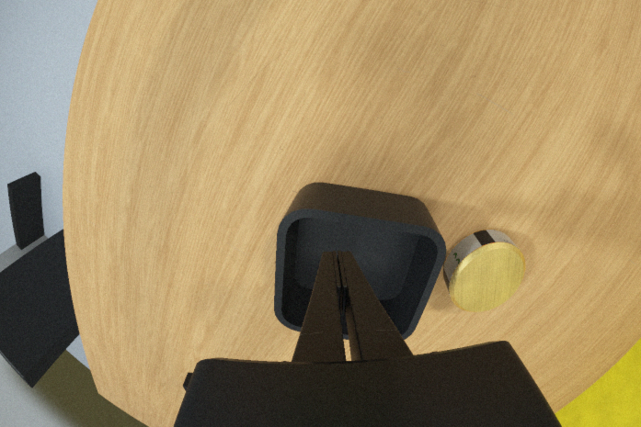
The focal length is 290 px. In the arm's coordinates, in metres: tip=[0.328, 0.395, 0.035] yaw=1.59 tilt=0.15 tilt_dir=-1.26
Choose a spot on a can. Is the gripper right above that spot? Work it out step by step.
Can: pixel (483, 270)
Going straight down, the gripper lands at: (346, 183)
Error right in the image ≈ 0.133 m
Error up in the image ≈ -0.067 m
Image right, in the arm's axes = (cos(yaw), sin(yaw)) = (cos(1.59), sin(1.59)) = (-0.019, 1.000)
Image up, in the arm's axes = (-sin(yaw), cos(yaw)) = (-1.000, -0.019)
Move = error right · image right + error up · image up = 0.133 · (-0.019, 1.000) + (-0.067) · (-1.000, -0.019) = (0.064, 0.134) m
Target = tip + move = (0.328, 0.395) + (0.064, 0.134) = (0.392, 0.529) m
Length of the move = √(0.064² + 0.134²) = 0.148 m
Lined up (within 0.02 m)? 0.148 ≥ 0.02, so no
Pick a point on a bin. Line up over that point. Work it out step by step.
Bin: pixel (376, 251)
Going straight down, the gripper lands at: (346, 183)
Error right in the image ≈ 0.032 m
Error up in the image ≈ -0.068 m
Image right, in the arm's axes = (cos(yaw), sin(yaw)) = (cos(1.59), sin(1.59)) = (-0.019, 1.000)
Image up, in the arm's axes = (-sin(yaw), cos(yaw)) = (-1.000, -0.019)
Move = error right · image right + error up · image up = 0.032 · (-0.019, 1.000) + (-0.068) · (-1.000, -0.019) = (0.067, 0.033) m
Target = tip + move = (0.328, 0.395) + (0.067, 0.033) = (0.395, 0.428) m
Length of the move = √(0.067² + 0.033²) = 0.075 m
Lined up to begin with (within 0.02 m)? 0.075 ≥ 0.02, so no
